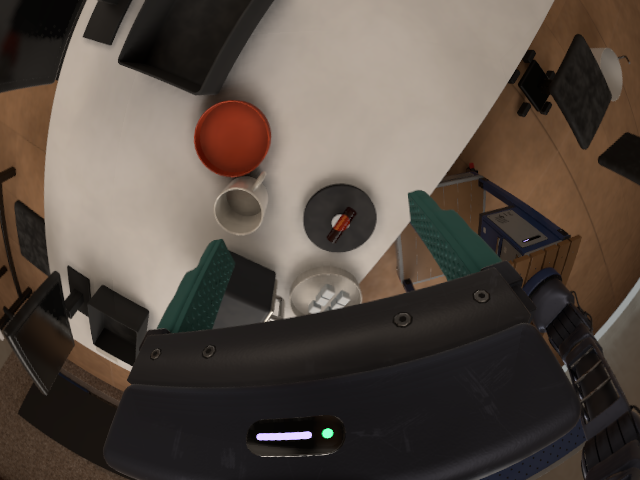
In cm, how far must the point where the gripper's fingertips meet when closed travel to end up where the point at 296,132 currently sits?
45.7

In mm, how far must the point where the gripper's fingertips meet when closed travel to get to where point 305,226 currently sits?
492

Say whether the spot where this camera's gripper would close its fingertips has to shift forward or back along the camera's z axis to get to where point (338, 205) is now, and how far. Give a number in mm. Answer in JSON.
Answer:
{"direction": "forward", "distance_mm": 466}

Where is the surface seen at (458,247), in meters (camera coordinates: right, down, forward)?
(0.053, 0.003, 0.092)

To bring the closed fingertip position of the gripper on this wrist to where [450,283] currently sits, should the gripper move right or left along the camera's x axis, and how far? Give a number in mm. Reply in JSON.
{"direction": "right", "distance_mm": 36}

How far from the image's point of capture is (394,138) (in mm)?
559

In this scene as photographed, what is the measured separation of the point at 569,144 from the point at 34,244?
3581 millimetres

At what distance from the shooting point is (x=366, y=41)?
446 mm

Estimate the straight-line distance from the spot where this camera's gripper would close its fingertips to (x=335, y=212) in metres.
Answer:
0.480

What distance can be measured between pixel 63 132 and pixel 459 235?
933 mm

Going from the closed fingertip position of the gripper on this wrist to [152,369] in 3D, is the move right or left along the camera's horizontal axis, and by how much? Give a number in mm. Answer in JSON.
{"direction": "left", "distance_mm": 46}

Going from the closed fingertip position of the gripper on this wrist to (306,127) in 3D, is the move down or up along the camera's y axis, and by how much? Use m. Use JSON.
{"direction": "up", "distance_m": 0.238}

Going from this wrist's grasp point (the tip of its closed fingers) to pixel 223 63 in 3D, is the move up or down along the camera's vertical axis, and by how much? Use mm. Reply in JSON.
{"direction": "up", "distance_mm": 326}

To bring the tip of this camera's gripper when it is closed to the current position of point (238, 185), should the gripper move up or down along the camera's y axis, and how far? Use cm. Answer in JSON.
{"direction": "up", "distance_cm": 10.6}

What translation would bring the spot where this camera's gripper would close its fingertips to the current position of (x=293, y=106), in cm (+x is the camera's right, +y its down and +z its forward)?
(-5.4, -27.9, 36.4)

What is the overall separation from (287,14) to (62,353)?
1.351m

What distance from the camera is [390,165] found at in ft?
1.940

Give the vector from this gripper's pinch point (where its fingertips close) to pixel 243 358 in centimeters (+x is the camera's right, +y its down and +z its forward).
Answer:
(-1.6, 3.5, -9.4)

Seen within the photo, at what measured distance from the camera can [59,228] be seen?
61.5cm

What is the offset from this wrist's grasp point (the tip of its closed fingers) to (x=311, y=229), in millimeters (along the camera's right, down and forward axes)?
(-18, -20, 495)
